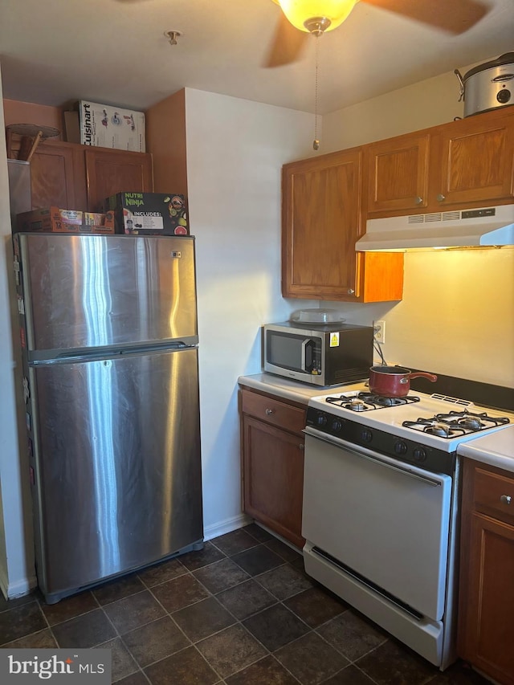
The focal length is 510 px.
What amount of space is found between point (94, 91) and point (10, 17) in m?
0.80

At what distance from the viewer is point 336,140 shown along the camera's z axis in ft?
9.95

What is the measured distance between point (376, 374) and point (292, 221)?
3.47 ft

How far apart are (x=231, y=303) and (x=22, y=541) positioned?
1.59 meters

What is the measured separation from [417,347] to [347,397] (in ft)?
1.77

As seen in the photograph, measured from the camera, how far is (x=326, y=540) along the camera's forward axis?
7.72 ft

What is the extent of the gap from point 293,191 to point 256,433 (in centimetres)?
140

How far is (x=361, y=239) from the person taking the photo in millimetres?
2500

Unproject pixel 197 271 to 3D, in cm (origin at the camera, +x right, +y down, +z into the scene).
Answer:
(-32, -38, 272)

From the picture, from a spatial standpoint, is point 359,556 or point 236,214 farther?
point 236,214

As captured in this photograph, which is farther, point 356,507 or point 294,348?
point 294,348

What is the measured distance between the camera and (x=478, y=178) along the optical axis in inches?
79.3

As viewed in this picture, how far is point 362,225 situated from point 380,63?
0.72 m

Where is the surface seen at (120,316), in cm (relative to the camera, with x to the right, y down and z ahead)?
(-64, -12, 237)

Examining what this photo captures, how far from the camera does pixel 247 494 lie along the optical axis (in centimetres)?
300

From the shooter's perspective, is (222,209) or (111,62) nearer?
(111,62)

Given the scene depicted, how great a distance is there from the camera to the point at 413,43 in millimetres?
2080

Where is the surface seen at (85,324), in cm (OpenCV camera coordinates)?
(-77, -8, 228)

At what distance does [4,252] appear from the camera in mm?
2234

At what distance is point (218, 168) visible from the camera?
2.74m

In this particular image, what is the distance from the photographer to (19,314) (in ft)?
7.34
